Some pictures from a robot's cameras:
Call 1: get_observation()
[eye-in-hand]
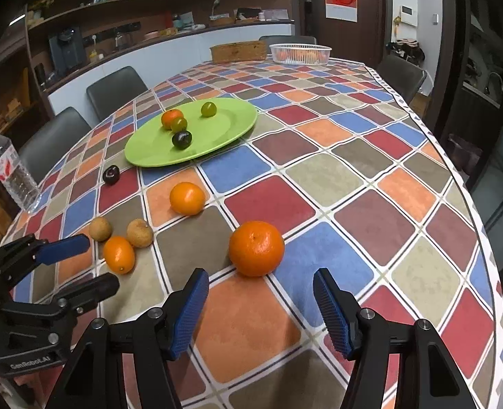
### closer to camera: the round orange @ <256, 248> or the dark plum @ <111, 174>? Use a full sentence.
Checking the round orange @ <256, 248> against the dark plum @ <111, 174>, the one with less depth is the round orange.

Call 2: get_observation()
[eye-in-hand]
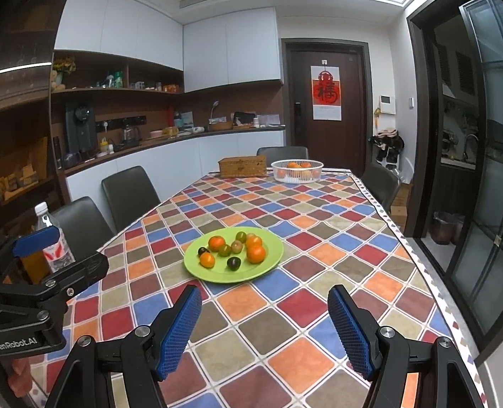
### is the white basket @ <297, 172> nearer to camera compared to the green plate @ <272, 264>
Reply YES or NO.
NO

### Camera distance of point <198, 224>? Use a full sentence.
In this image, the depth of point <198, 224> is roughly 66.5 centimeters.

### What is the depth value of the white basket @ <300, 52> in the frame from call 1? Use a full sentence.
From the lens, the white basket @ <300, 52> in the frame from call 1 is about 61.7 centimeters away.

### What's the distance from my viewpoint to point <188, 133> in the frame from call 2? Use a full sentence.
In camera coordinates, point <188, 133> in the frame from call 2 has a depth of 224.5 centimeters.

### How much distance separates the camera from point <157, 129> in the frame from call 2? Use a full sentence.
The estimated depth of point <157, 129> in the frame from call 2 from the camera is 216.5 centimeters.

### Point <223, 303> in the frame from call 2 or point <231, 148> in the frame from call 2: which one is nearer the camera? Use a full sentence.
When point <223, 303> in the frame from call 2 and point <231, 148> in the frame from call 2 are compared by distance to the camera, the closer is point <223, 303> in the frame from call 2.

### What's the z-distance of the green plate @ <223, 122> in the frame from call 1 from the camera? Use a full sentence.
From the lens, the green plate @ <223, 122> in the frame from call 1 is about 32.3 centimeters away.

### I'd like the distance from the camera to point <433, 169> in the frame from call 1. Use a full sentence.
The depth of point <433, 169> in the frame from call 1 is 21.6 centimeters.

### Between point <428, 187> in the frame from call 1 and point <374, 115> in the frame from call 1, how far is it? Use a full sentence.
The distance separating point <374, 115> in the frame from call 1 and point <428, 187> in the frame from call 1 is roughly 20.5 centimeters.

